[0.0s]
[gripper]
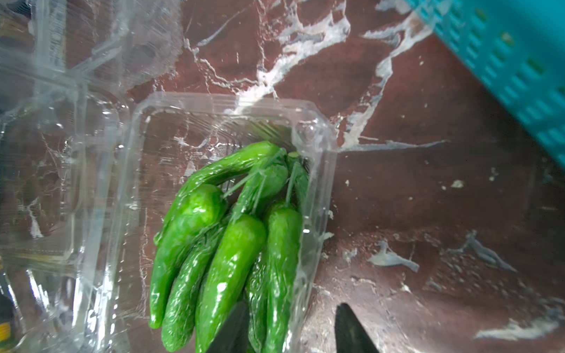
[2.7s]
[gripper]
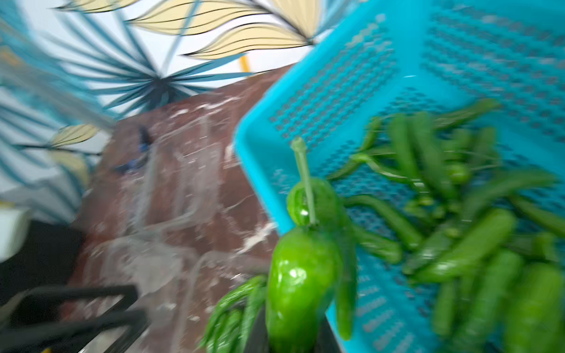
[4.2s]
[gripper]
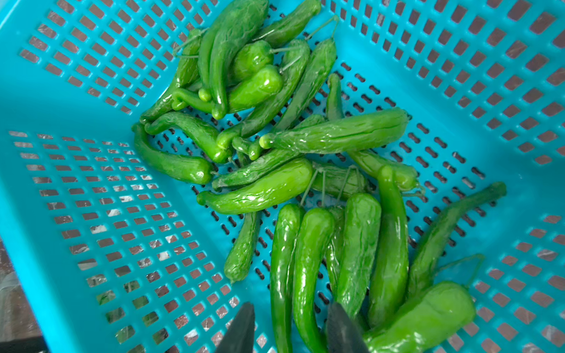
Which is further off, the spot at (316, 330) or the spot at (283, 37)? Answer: Probably the spot at (283, 37).
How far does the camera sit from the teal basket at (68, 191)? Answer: It's 168 mm away.
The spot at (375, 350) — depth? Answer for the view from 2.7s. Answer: Roughly 157 mm.
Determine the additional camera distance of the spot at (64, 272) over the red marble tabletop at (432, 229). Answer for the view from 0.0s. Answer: It's 159 mm farther away.
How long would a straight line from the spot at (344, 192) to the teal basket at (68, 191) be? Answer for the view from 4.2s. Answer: About 197 mm.
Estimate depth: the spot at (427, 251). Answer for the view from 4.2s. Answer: Close to 157 mm.
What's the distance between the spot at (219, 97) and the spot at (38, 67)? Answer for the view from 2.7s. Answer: About 468 mm, straight-line.
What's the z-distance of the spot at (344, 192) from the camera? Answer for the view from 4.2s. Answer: The depth is 181 mm.
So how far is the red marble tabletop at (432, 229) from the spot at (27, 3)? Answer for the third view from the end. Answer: About 560 mm, straight-line.
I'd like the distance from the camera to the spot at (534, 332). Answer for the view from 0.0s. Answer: The spot at (534, 332) sits about 104 mm away.
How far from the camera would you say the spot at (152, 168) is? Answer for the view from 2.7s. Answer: Roughly 529 mm.
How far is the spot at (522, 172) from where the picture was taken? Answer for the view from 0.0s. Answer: I'd say 110 mm.
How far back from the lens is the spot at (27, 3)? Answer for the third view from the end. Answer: 350 mm, roughly.
